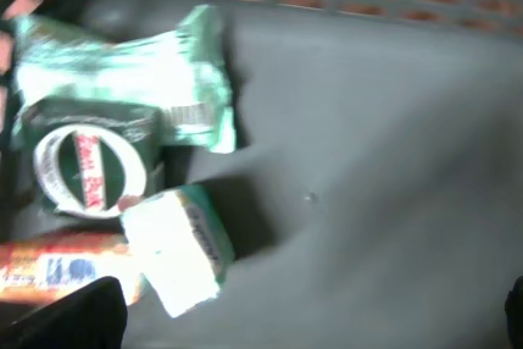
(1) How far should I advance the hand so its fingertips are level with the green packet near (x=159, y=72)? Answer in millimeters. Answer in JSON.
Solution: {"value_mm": 137}
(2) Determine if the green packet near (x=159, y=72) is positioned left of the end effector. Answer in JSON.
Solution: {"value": true}
